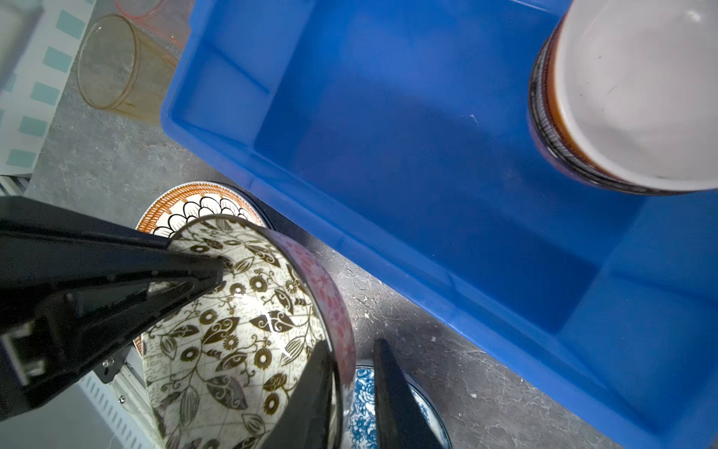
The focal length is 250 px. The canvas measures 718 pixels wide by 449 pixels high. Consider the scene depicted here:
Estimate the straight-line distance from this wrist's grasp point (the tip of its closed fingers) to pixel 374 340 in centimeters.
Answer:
16.5

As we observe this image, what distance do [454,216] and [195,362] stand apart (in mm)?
211

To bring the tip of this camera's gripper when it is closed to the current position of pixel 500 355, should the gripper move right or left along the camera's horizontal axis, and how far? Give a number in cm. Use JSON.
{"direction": "right", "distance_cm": 7.6}

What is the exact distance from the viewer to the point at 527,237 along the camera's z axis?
0.20 m

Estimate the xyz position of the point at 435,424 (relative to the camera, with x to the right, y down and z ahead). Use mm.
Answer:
(57, 135, 173)

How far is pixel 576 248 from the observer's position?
195 mm

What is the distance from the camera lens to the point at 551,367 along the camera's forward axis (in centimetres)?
12.5

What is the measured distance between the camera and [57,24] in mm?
415

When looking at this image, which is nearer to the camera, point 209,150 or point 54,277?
point 54,277

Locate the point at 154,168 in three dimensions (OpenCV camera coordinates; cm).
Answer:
(-26.7, -5.8, 33.8)

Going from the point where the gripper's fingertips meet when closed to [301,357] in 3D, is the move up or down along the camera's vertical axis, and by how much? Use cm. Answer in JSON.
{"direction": "down", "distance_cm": 2.7}

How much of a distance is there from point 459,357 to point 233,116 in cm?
29.9

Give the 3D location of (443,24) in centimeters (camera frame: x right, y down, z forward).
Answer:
(8.2, -16.1, 22.8)

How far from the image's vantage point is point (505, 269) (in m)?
0.21

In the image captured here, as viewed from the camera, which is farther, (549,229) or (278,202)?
(549,229)

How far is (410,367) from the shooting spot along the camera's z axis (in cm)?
23.5

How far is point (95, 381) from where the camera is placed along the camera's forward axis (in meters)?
0.35

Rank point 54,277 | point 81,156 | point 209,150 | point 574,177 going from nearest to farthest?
point 54,277
point 574,177
point 209,150
point 81,156

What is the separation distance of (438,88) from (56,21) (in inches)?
24.59

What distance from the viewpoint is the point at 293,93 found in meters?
0.27

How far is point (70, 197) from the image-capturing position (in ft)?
1.27

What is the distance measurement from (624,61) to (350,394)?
21.3cm

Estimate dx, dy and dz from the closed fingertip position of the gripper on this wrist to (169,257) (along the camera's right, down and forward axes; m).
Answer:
(-0.085, -0.032, 0.024)

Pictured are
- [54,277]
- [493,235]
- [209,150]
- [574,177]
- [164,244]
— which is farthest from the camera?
[493,235]

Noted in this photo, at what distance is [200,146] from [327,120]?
0.12 m

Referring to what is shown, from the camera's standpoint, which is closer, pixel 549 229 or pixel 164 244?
pixel 164 244

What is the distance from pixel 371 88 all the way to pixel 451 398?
280 mm
